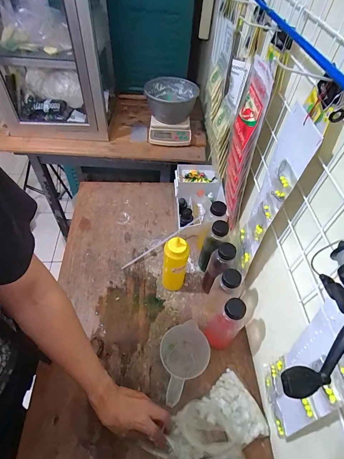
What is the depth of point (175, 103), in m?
0.967
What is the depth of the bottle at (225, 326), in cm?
58.7
